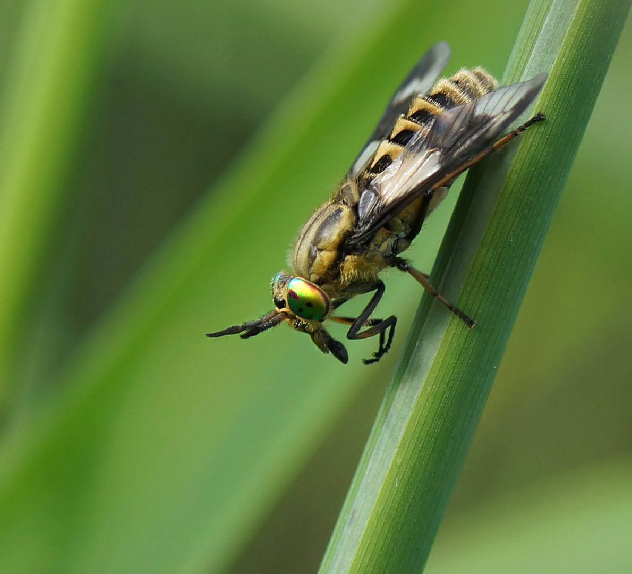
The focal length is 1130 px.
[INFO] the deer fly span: 0.4 inches
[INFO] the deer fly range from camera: 1.3 inches
